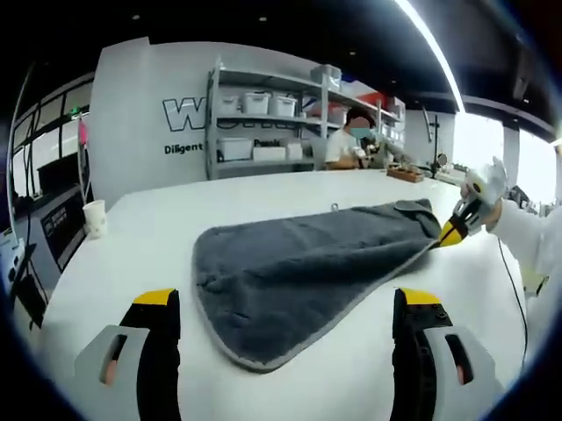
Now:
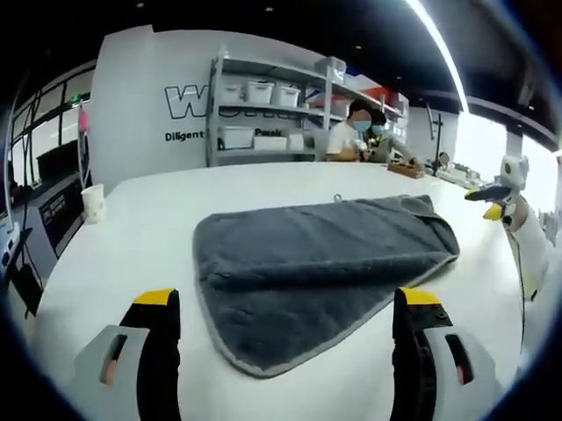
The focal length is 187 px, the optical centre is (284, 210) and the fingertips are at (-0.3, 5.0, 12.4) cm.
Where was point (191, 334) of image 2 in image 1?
[191, 338]
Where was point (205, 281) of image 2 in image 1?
[204, 287]
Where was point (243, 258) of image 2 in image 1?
[241, 266]
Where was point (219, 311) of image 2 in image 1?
[217, 314]
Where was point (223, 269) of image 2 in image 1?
[221, 279]
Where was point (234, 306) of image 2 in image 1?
[232, 309]
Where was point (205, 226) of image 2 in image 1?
[205, 239]
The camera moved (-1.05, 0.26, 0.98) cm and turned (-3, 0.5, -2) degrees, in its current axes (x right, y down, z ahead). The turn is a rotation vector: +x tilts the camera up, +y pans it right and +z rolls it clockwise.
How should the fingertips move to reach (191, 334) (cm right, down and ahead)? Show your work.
Same point in image 1: (191, 338)
Lens distortion: too large to triangulate
Depth ≈ 13.6 cm
Right of the camera ≈ -9.0 cm
Down from the camera ≈ 12.2 cm
Offset = (right, down, depth) - fingertips = (-9.0, 12.2, 13.6) - (-0.3, 5.0, 12.4) = (-8.7, 7.2, 1.2) cm
Between the fingers? no
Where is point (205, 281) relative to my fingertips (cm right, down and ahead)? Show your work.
Same point in image 1: (204, 287)
Lens distortion: too large to triangulate
Depth ≈ 19.2 cm
Right of the camera ≈ -9.1 cm
Down from the camera ≈ 8.3 cm
Offset = (right, down, depth) - fingertips = (-9.1, 8.3, 19.2) - (-0.3, 5.0, 12.4) = (-8.8, 3.3, 6.8) cm
Between the fingers? no
